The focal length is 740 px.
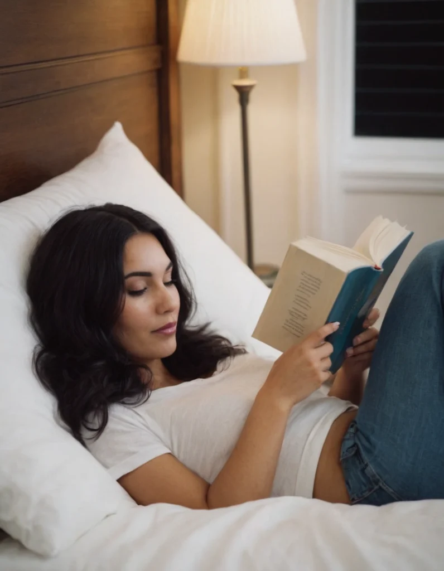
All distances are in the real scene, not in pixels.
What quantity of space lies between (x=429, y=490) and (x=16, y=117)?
3.40ft

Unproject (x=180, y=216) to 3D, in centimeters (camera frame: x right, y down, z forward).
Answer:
(-9, -15, 163)

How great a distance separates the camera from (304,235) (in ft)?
8.08

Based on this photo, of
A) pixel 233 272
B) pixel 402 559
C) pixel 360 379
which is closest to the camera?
pixel 402 559

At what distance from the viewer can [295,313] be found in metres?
1.15

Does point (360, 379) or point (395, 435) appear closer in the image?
point (395, 435)

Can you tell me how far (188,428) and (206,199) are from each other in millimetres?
1504

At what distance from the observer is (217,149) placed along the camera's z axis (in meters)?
2.50

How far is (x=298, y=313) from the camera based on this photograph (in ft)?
3.76

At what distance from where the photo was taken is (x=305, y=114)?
234cm

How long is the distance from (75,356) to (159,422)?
0.58ft

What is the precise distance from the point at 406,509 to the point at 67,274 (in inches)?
24.7

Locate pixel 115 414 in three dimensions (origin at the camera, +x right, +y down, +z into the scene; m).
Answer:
(-0.17, 0.21, 1.18)

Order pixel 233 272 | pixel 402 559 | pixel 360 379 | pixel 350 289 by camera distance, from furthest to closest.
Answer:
pixel 233 272
pixel 360 379
pixel 350 289
pixel 402 559

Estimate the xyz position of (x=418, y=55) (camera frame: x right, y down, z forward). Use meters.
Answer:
(0.64, -0.75, 2.39)

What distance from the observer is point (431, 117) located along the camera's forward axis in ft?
8.01

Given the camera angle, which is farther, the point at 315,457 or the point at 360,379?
the point at 360,379

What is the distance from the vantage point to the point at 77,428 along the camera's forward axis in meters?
1.13

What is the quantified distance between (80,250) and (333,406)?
1.62 ft

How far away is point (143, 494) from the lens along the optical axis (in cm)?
110

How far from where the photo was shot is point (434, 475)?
1.08 meters

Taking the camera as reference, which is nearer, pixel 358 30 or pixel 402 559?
pixel 402 559

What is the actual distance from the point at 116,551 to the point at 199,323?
64 cm
